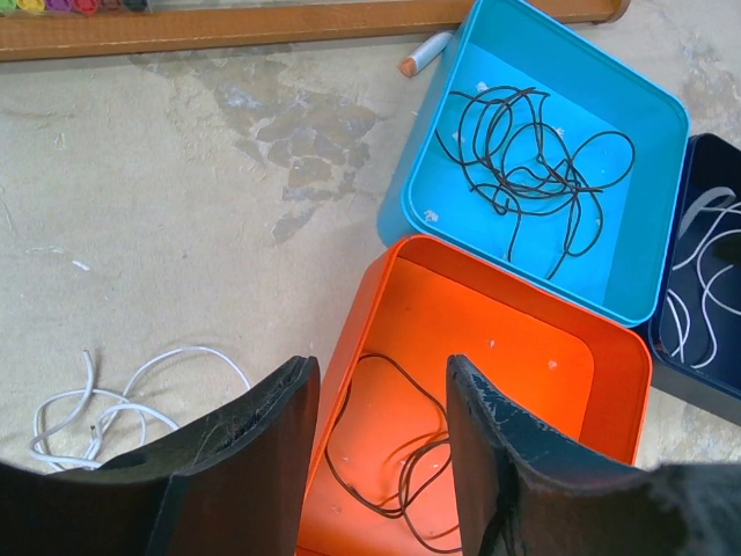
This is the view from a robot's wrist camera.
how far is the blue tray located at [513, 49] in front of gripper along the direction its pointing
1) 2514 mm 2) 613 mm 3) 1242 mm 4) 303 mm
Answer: 4)
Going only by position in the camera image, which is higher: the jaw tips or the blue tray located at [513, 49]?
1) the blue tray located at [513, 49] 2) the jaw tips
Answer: 1)
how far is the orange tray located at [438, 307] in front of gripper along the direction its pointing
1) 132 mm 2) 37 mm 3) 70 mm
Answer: 1)
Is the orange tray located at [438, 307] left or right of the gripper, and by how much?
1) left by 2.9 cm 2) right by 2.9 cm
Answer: 2)
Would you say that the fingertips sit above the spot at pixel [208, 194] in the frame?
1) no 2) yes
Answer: 1)
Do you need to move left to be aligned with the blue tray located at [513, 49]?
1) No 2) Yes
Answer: 1)
